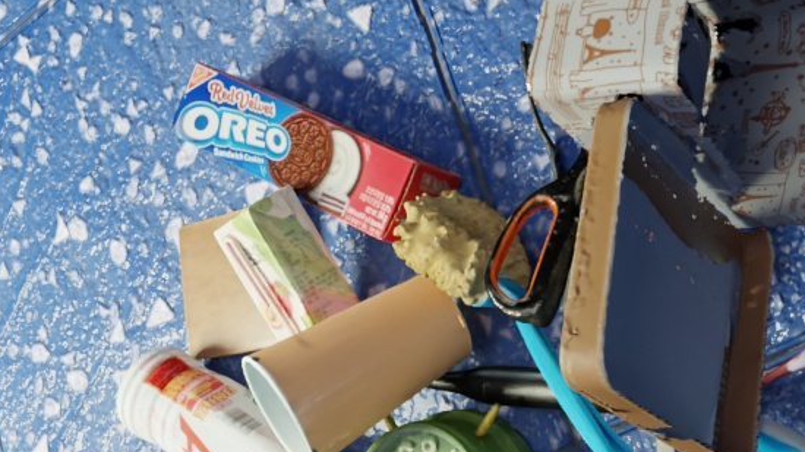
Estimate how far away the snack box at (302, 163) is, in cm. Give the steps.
Opposite edges: (193, 70), (457, 189)
True size ≈ 19.0 cm
Size in the image = √((457 - 193)² + (189 - 70)²) = 290 px
Focal length ≈ 1340 px
Distance = focal length · true size / size in the image = 1340 · 19.0 / 290 = 87.8 cm
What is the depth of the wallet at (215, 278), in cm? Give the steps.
Opposite edges: (201, 220), (238, 354)
True size ≈ 9.7 cm
Size in the image = √((238 - 201)² + (354 - 220)²) = 139 px
Distance = focal length · true size / size in the image = 1340 · 9.7 / 139 = 93.5 cm
